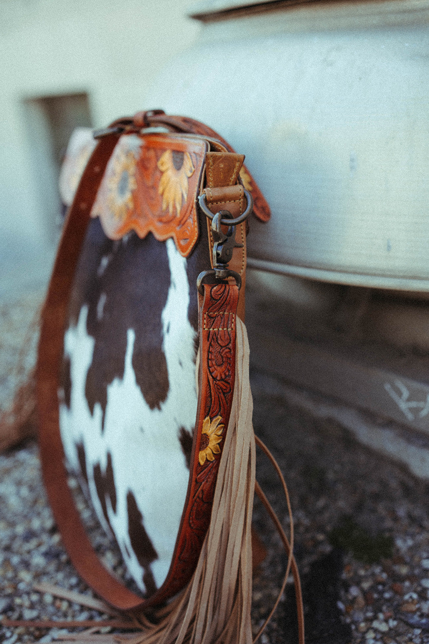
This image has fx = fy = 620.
The segment joining the metal d-ring at column 227, row 221 and the stitched leather tab at column 235, row 208 has a length of 0.8 in.
The stitched leather tab at column 235, row 208 measures 1.0 in across.
In real life, the stitched leather tab at column 235, row 208 is about 4.7 in long.
Width-wise, the metal d-ring at column 227, row 221 comes in at 1.4 in.
